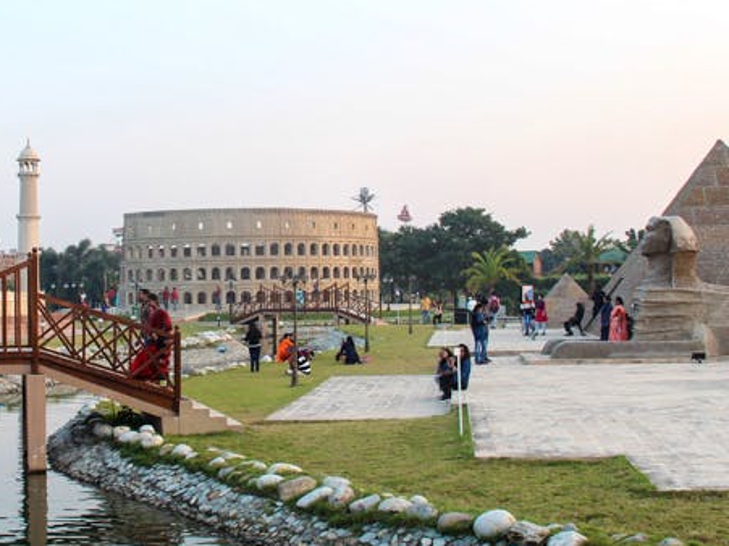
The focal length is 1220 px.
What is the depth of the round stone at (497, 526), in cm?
1031.2
